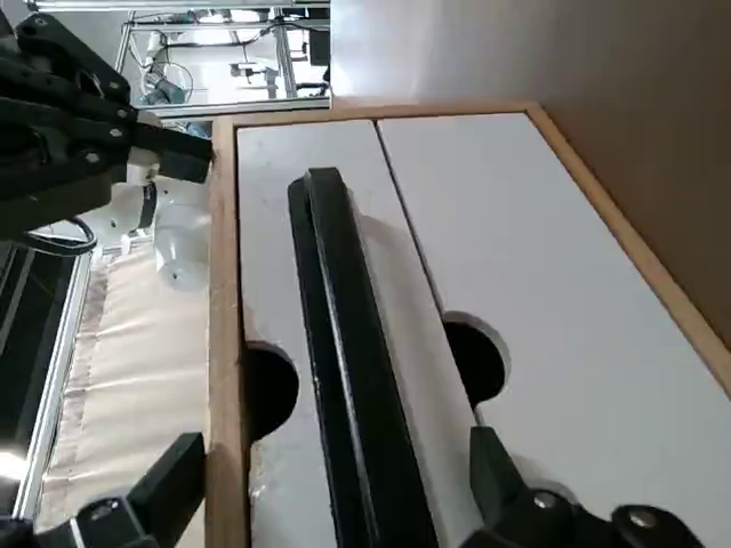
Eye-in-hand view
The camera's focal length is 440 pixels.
> distance from camera to the drawer @ x=268, y=251 (centimeters)?
20.3
> Do you think the black handle @ x=350, y=377 or point x=565, y=219 is closer to the camera?
black handle @ x=350, y=377
> How far into the scene is point x=214, y=452, counting from the camera (centimeters)?
14.6
> Is point x=530, y=443 more distant from the camera than 30 centimeters? (yes/no)
No.
> Depth of point x=451, y=86 from the viewer (centimeters)?
43.1
> Compare the depth of point x=399, y=243 and point x=467, y=421. Which is farther?
point x=399, y=243
> What is the distance between the black handle @ x=350, y=377 and the drawer @ x=268, y=251, measured point to point (centimeters)?
9.1
